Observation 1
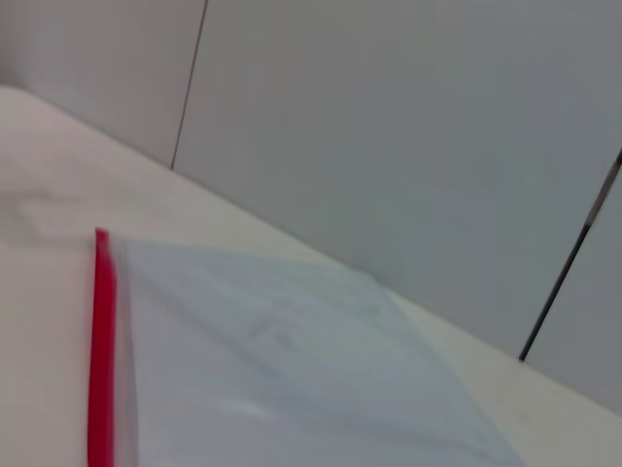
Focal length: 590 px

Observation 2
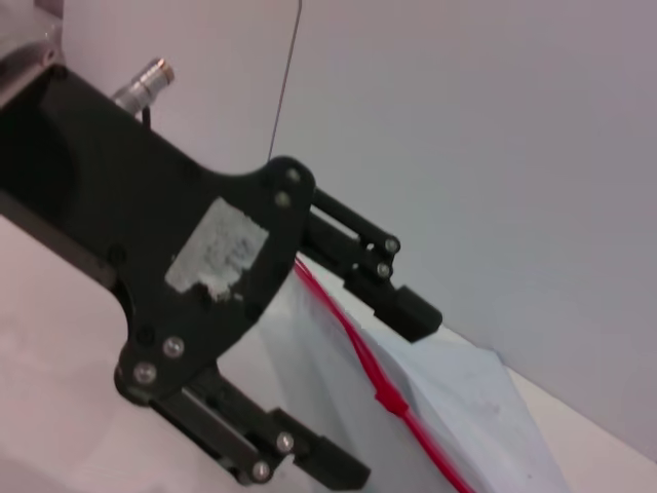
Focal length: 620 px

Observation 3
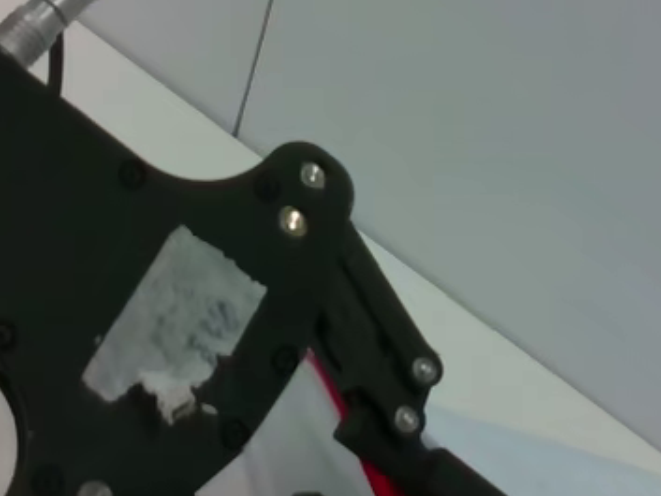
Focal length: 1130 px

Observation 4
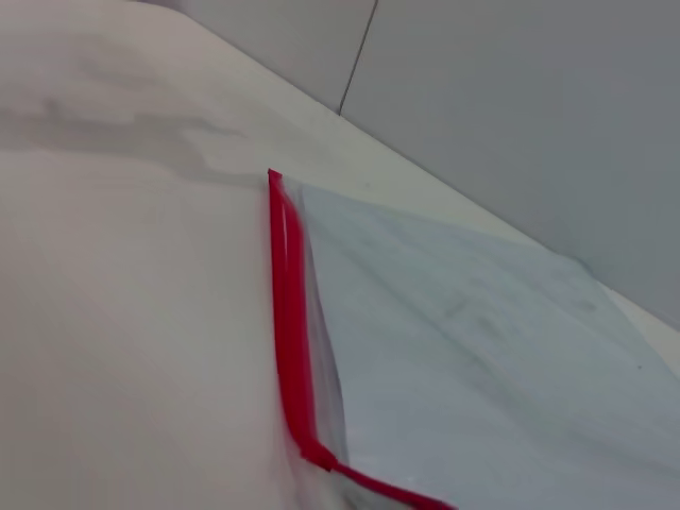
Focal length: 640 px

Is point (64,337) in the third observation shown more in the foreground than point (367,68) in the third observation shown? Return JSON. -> {"result": true}
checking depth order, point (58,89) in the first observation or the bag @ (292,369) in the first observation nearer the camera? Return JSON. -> {"result": "bag @ (292,369) in the first observation"}
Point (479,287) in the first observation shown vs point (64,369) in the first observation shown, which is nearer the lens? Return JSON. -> {"result": "point (64,369) in the first observation shown"}
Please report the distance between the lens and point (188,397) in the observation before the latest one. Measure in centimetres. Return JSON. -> {"result_cm": 18.3}
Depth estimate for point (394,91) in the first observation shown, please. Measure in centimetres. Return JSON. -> {"result_cm": 48.5}
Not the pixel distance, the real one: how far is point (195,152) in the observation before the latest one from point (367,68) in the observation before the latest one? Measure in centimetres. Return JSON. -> {"result_cm": 10.8}
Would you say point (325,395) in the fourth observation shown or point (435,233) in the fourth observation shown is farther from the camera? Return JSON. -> {"result": "point (435,233) in the fourth observation shown"}
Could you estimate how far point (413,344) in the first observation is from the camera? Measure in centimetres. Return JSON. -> {"result_cm": 42.6}
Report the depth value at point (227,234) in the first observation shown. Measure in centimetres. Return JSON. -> {"result_cm": 51.6}
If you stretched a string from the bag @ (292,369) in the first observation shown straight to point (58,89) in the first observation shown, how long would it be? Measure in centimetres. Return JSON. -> {"result_cm": 55.9}
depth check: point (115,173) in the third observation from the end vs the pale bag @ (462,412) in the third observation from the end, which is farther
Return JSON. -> {"result": "pale bag @ (462,412) in the third observation from the end"}
